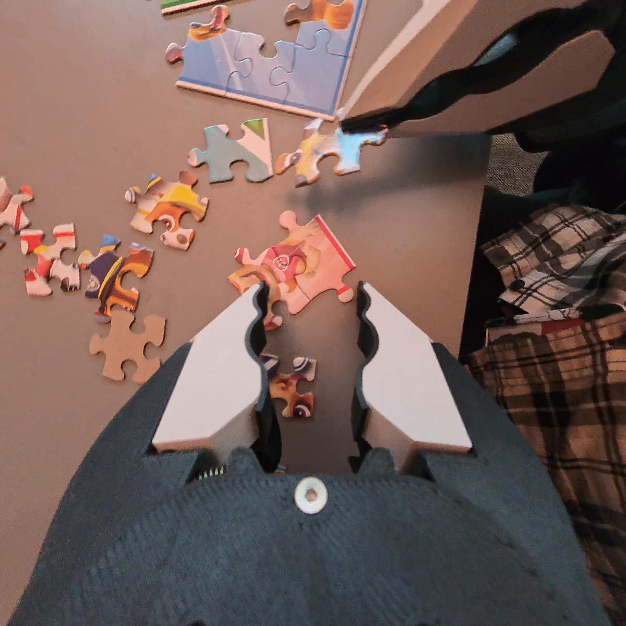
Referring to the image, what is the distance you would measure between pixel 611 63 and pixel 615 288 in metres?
0.155

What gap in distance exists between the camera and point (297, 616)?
37 millimetres

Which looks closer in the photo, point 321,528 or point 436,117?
point 321,528

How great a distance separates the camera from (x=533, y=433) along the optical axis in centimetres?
20.8

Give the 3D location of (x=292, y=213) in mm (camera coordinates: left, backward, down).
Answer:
(12, -154, -58)

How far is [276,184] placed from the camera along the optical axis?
0.512 feet

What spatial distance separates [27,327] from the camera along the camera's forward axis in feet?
0.525

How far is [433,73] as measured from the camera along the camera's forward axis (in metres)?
0.098

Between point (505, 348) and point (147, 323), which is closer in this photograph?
point (147, 323)

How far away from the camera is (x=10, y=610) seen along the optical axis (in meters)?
0.158

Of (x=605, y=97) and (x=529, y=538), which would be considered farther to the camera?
(x=605, y=97)

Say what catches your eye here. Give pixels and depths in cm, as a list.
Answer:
- brown table (406, 220): 15.3 cm
- puzzle (271, 64): 15.6 cm

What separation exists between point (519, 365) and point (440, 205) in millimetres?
158

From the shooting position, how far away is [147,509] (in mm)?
47

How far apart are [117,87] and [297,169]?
13.4 cm

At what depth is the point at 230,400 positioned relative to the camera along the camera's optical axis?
0.072 meters

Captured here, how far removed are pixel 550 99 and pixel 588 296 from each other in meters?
0.166

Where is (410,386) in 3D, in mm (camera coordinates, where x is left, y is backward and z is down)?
(-28, -76, 21)
